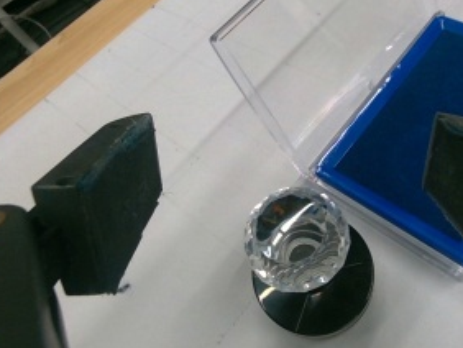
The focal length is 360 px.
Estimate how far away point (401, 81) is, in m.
0.201
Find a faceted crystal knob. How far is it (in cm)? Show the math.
Location: (296, 230)
Edges: (297, 187), (297, 291)
Span in the image = 291 - 187 = 104 px
Actual span: about 3.3 cm
Depth = focal length * actual span / span in the image = 360 * 3.3 / 104 = 11.4 cm
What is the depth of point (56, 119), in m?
0.264
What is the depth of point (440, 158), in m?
0.099
